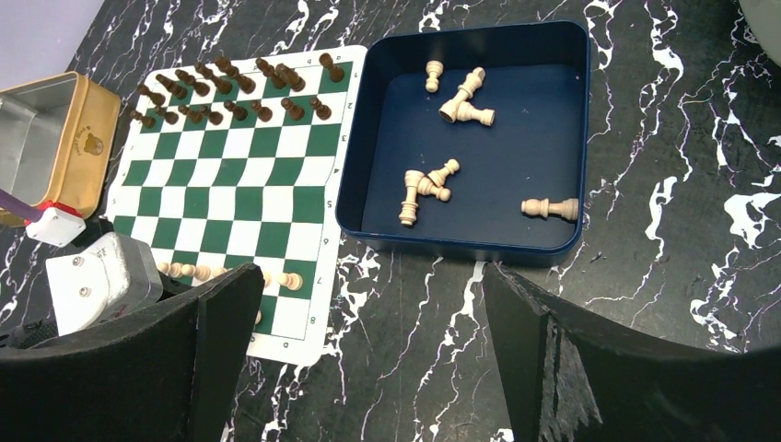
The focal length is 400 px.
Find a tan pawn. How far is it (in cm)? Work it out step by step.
Location: (535, 207)
Endpoints: (521, 209), (578, 209)
Apparent span = 578 - 521 = 57 px
Physical span ~ 4.2 cm
Distance from the camera = focal length * physical span / apparent span = 400 * 4.2 / 57 = 29.5 cm
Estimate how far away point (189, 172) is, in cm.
46.7
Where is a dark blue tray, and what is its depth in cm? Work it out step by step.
Location: (521, 156)
Endpoints: (352, 131), (585, 145)
Apparent span = sqrt((585 - 352)**2 + (145 - 131)**2) = 233 px
Physical span ~ 19.5 cm
Distance from the camera = focal length * physical span / apparent span = 400 * 19.5 / 233 = 33.5 cm
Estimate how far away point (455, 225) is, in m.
0.346
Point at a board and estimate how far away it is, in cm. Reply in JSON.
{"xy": [223, 191], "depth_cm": 44.1}
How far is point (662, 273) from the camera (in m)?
0.289
